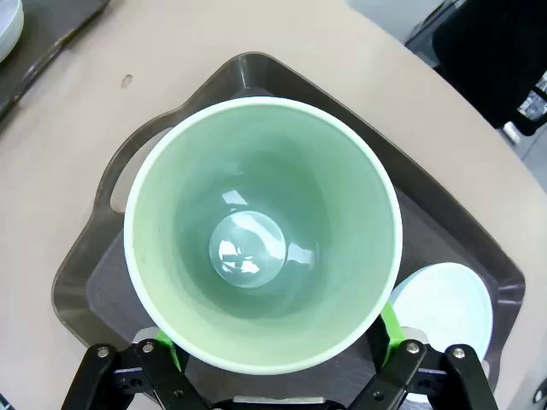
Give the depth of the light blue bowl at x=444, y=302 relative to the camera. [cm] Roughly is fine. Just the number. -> 21
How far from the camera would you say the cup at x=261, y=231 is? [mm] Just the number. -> 203
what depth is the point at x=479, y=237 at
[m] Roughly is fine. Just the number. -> 0.26
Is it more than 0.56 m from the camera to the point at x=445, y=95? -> No
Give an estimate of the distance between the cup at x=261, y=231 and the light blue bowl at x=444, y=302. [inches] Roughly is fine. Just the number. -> 6
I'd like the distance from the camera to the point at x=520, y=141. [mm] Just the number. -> 1392
